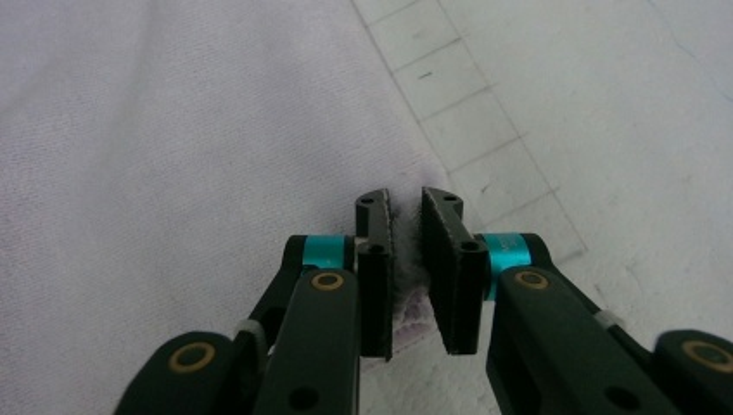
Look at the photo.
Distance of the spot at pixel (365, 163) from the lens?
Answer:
0.123 meters from the camera.
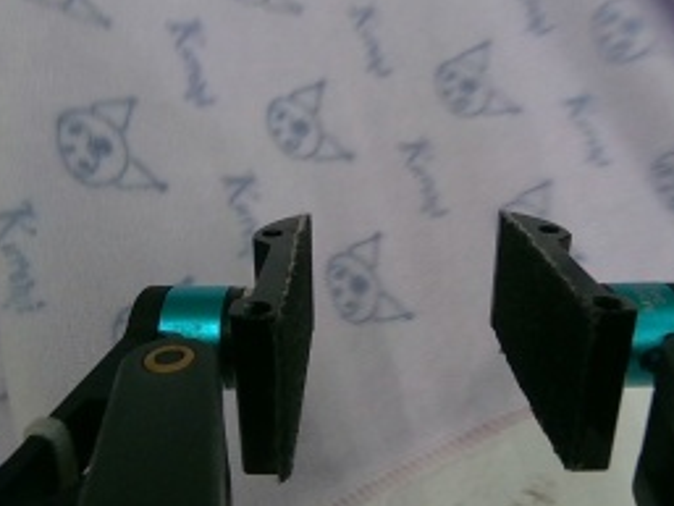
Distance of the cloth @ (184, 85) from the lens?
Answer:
0.176 meters from the camera.
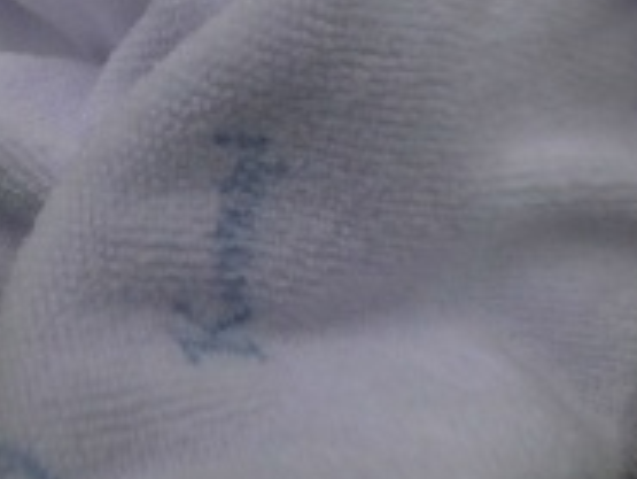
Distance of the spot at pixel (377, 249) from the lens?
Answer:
0.097 meters from the camera.
